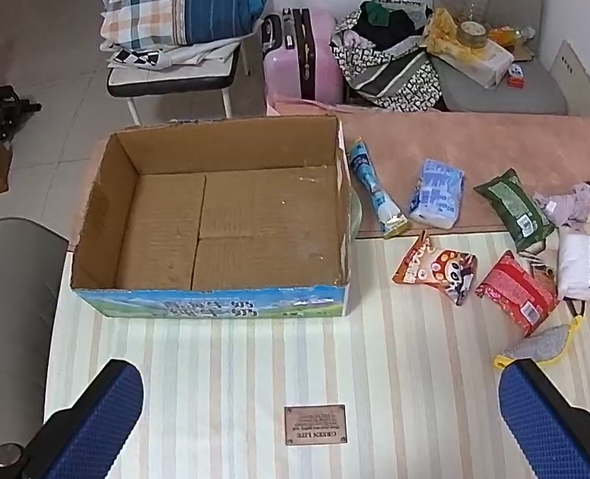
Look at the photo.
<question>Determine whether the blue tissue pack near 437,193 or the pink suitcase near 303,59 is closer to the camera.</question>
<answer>The blue tissue pack.</answer>
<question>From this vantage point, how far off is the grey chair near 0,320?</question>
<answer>503 millimetres.</answer>
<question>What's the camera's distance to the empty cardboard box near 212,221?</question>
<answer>618 millimetres.</answer>
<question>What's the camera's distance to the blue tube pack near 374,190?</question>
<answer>613 millimetres.</answer>
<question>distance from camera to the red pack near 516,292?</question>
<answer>511 millimetres.</answer>
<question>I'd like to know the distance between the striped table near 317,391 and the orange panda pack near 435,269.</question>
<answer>212 millimetres.</answer>
